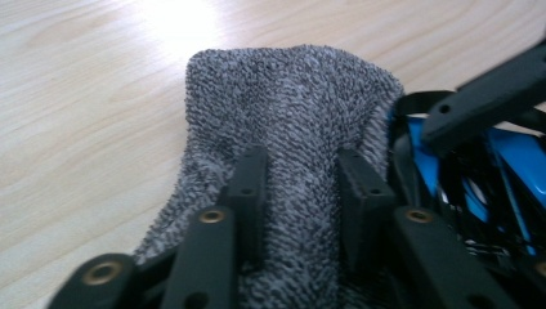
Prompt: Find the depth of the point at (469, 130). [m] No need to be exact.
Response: About 0.09 meters from the camera.

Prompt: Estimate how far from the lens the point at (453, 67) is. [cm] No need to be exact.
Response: Somewhere near 17 centimeters.

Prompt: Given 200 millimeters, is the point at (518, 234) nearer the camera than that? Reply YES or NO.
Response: YES

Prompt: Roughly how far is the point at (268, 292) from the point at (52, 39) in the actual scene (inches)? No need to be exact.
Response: roughly 7 inches

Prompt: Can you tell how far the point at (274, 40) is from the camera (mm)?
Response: I'd say 170 millimeters.

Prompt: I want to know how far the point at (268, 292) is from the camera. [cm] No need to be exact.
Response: The depth is 6 centimeters.

